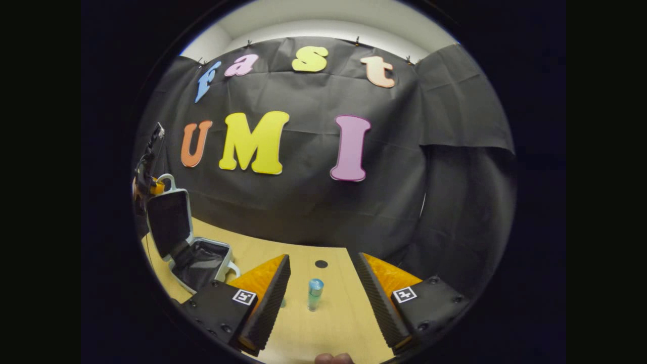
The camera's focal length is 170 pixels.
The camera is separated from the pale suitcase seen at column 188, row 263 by 43.1 cm.
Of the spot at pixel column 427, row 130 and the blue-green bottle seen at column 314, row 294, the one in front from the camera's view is the blue-green bottle seen at column 314, row 294.
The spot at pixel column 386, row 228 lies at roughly 82.7 cm from the camera.
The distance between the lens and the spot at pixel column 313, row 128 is 69.0 cm.
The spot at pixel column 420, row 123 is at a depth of 74.8 cm.
